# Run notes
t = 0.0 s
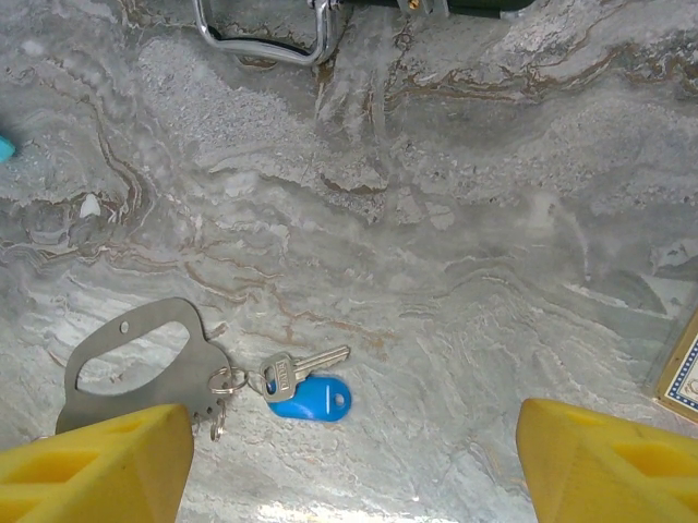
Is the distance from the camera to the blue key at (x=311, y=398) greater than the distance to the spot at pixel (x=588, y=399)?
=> yes
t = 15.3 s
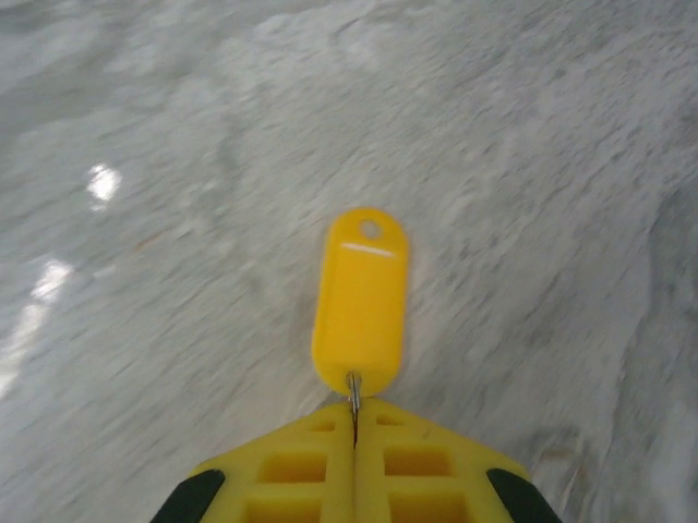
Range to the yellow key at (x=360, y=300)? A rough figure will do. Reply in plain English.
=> The camera is separated from the yellow key at (x=360, y=300) by 10 centimetres.
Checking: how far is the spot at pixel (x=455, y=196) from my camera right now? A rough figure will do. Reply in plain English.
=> From where the picture was taken, the spot at pixel (x=455, y=196) is about 12 centimetres away.
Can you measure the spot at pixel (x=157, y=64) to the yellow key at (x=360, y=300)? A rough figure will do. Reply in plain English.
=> In the real scene, the spot at pixel (x=157, y=64) and the yellow key at (x=360, y=300) are separated by 8 centimetres, point to point.
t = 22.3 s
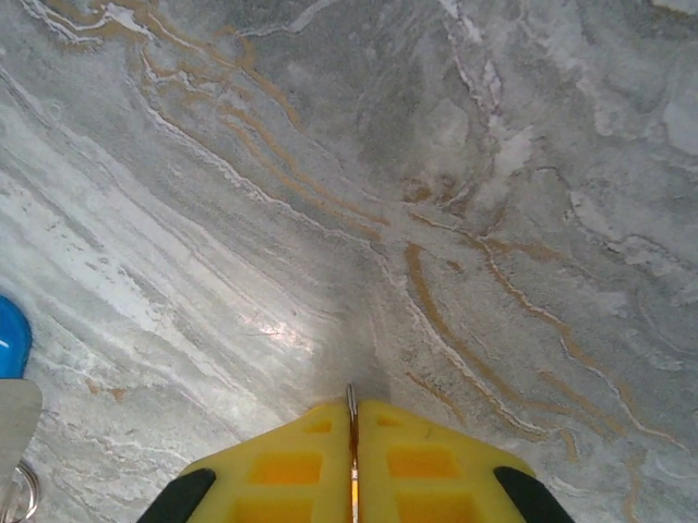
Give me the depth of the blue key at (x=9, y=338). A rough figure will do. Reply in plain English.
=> The blue key at (x=9, y=338) has a depth from the camera of 11 centimetres.
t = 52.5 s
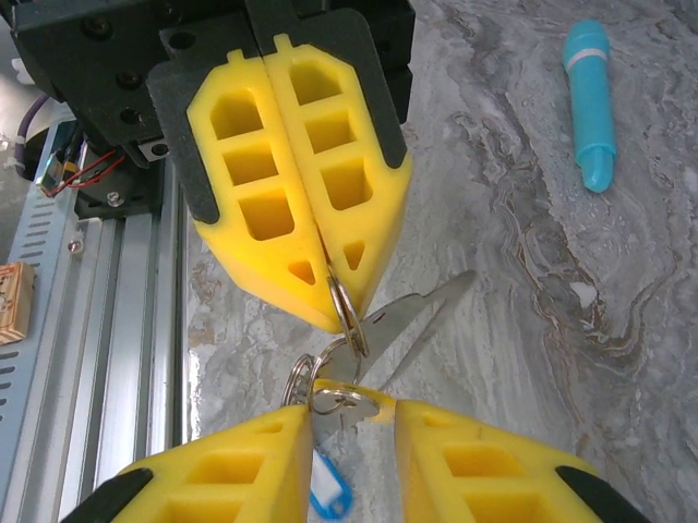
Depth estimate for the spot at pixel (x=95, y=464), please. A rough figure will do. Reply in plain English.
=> The depth at the spot at pixel (x=95, y=464) is 25 centimetres.
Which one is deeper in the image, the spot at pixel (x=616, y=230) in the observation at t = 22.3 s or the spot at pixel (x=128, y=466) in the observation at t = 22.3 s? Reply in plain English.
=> Between the spot at pixel (x=128, y=466) in the observation at t = 22.3 s and the spot at pixel (x=616, y=230) in the observation at t = 22.3 s, the one lying at greater depth is the spot at pixel (x=128, y=466) in the observation at t = 22.3 s.
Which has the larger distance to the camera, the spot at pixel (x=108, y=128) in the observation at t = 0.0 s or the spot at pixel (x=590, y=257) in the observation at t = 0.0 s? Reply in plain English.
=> As for the spot at pixel (x=108, y=128) in the observation at t = 0.0 s and the spot at pixel (x=590, y=257) in the observation at t = 0.0 s, the farther away is the spot at pixel (x=108, y=128) in the observation at t = 0.0 s.
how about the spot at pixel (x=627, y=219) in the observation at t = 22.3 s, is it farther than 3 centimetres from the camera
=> yes
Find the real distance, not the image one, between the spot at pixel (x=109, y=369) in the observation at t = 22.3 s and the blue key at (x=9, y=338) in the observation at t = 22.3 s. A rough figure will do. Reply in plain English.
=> The Euclidean distance from the spot at pixel (x=109, y=369) in the observation at t = 22.3 s to the blue key at (x=9, y=338) in the observation at t = 22.3 s measures 3 centimetres.
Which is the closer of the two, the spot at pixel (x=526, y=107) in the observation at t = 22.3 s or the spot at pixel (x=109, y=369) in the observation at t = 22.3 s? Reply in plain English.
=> Of the spot at pixel (x=526, y=107) in the observation at t = 22.3 s and the spot at pixel (x=109, y=369) in the observation at t = 22.3 s, the shallower in depth is the spot at pixel (x=526, y=107) in the observation at t = 22.3 s.
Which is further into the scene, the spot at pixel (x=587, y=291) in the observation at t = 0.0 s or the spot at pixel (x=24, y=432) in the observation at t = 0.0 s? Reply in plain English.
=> Comparing the spot at pixel (x=24, y=432) in the observation at t = 0.0 s and the spot at pixel (x=587, y=291) in the observation at t = 0.0 s, the more distant object is the spot at pixel (x=24, y=432) in the observation at t = 0.0 s.
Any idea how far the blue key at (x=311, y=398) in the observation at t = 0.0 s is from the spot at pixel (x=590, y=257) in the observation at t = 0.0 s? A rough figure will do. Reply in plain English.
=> A straight line from the blue key at (x=311, y=398) in the observation at t = 0.0 s to the spot at pixel (x=590, y=257) in the observation at t = 0.0 s would be 15 centimetres long.
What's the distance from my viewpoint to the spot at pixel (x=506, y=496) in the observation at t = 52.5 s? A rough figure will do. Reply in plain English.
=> The spot at pixel (x=506, y=496) in the observation at t = 52.5 s sits 6 centimetres from the camera.
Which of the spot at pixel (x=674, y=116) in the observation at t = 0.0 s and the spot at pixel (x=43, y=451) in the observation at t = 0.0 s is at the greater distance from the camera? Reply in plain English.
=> Of the pair the spot at pixel (x=674, y=116) in the observation at t = 0.0 s and the spot at pixel (x=43, y=451) in the observation at t = 0.0 s, the one farther out is the spot at pixel (x=674, y=116) in the observation at t = 0.0 s.
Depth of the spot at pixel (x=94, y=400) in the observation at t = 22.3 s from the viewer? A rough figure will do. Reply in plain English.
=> The depth at the spot at pixel (x=94, y=400) in the observation at t = 22.3 s is 11 centimetres.
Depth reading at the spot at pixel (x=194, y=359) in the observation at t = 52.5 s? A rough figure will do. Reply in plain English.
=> The distance between the camera and the spot at pixel (x=194, y=359) in the observation at t = 52.5 s comes out to 29 centimetres.
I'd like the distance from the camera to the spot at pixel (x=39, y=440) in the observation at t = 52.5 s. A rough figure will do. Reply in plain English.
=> The spot at pixel (x=39, y=440) in the observation at t = 52.5 s lies at roughly 26 centimetres from the camera.
